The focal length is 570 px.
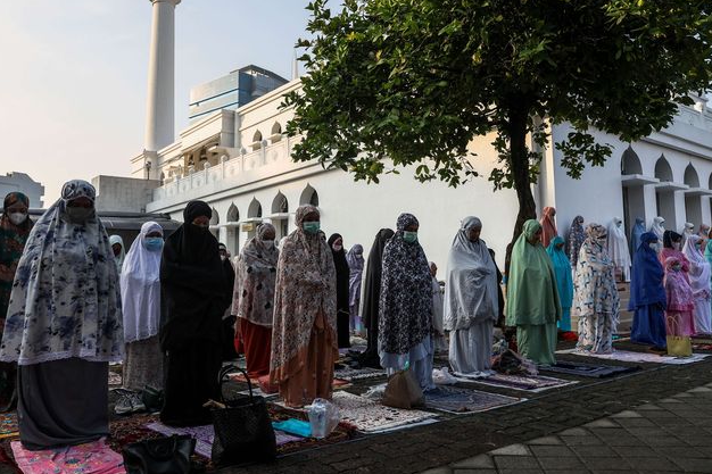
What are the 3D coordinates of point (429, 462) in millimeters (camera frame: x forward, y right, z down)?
(3358, 428, 1315)

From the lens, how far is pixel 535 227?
21.5ft

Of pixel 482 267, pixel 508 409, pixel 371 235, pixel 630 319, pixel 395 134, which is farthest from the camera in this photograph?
pixel 371 235

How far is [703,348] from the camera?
8.01 metres

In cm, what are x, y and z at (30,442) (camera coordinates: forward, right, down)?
(344, -198, 125)

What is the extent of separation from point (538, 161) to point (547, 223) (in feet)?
3.75

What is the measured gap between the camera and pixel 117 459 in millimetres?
3326

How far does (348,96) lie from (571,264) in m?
5.19

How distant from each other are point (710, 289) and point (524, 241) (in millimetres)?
4998

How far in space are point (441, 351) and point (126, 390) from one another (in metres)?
4.47

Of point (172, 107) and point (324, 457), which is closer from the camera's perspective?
point (324, 457)

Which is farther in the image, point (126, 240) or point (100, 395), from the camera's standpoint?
point (126, 240)

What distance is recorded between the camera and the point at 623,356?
24.1 feet

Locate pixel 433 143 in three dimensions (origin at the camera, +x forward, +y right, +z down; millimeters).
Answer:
(7699, 1063, -1276)

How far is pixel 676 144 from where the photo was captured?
44.5 ft

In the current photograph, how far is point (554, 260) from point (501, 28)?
427 cm

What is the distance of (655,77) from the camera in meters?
6.49

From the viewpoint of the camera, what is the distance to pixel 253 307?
236 inches

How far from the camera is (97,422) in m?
3.68

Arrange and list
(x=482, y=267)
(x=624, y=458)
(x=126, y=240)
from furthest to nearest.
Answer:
1. (x=126, y=240)
2. (x=482, y=267)
3. (x=624, y=458)

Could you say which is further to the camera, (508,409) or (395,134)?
(395,134)

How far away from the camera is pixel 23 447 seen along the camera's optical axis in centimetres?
350

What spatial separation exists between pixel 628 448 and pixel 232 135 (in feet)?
77.0
